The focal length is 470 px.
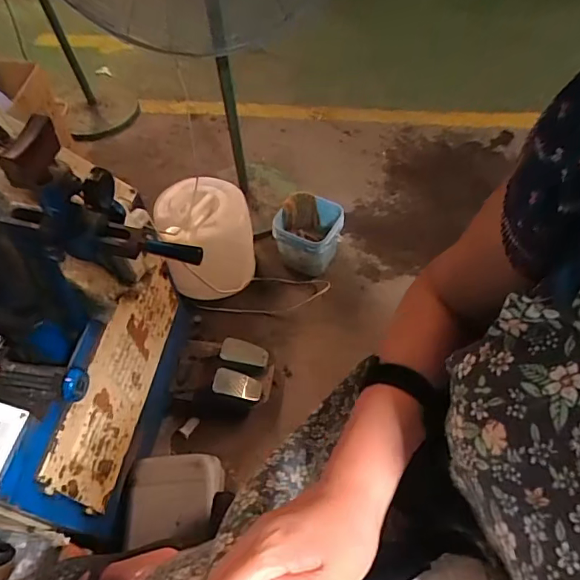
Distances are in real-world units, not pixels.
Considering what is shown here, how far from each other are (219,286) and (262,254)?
0.31m

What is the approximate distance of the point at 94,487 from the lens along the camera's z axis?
0.98 m

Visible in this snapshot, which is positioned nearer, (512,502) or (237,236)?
(512,502)

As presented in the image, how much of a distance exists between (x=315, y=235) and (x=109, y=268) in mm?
947

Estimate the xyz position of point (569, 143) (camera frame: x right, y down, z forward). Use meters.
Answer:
(0.147, -0.077, 0.247)

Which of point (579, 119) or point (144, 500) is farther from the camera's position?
point (144, 500)

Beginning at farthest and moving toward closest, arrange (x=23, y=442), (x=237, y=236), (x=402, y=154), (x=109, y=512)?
(x=402, y=154) → (x=237, y=236) → (x=109, y=512) → (x=23, y=442)

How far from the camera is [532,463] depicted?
0.25 meters

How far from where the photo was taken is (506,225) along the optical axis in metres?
0.30

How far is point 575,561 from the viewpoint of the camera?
22.4 cm

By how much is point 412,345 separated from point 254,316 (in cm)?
121.4

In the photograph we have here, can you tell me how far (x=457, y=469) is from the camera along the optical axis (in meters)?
0.31

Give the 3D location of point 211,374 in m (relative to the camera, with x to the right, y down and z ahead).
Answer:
(-0.247, 0.266, 1.470)

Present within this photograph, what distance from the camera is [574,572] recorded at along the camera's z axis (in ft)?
0.74

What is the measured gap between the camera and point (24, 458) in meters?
0.76

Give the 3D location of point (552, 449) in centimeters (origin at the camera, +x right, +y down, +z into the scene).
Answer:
(13.3, 8.0, 23.7)

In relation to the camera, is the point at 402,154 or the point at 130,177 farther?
the point at 130,177

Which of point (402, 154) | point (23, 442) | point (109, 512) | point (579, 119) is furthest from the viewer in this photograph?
point (402, 154)

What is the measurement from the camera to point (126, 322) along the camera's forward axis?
104.8 centimetres

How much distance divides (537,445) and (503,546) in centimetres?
7.3

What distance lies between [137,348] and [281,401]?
0.55m

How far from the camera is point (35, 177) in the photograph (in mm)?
568

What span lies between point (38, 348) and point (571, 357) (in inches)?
39.33
